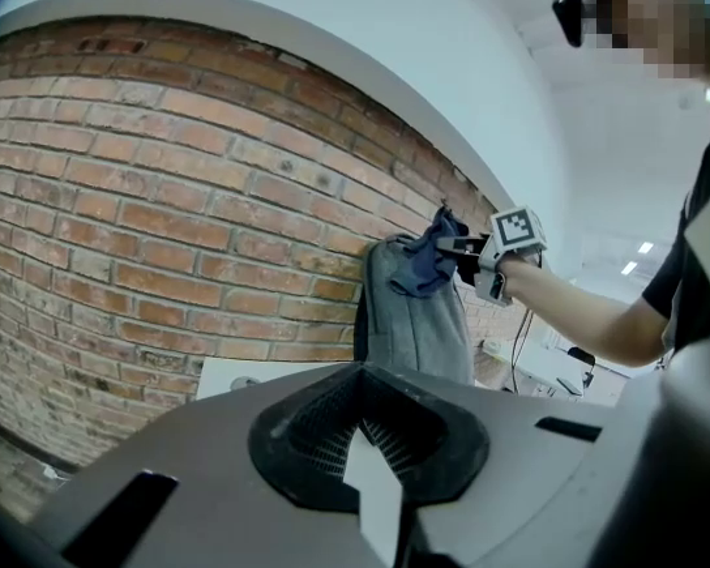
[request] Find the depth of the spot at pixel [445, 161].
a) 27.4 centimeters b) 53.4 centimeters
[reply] b) 53.4 centimeters
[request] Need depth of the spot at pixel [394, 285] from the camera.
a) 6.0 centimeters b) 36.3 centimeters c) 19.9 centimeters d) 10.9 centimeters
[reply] b) 36.3 centimeters
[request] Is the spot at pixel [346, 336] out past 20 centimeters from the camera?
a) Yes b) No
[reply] a) Yes
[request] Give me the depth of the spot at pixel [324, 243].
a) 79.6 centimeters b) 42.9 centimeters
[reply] b) 42.9 centimeters
